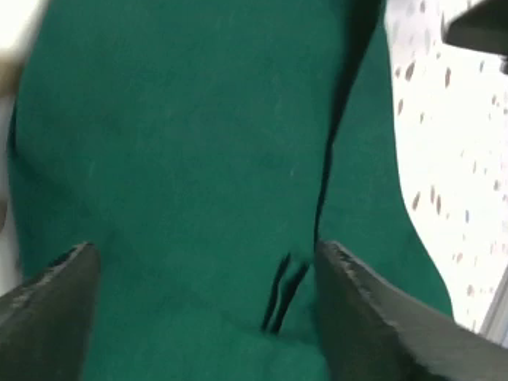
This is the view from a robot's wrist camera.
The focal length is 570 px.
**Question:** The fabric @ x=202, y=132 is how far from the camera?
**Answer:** 23.0 centimetres

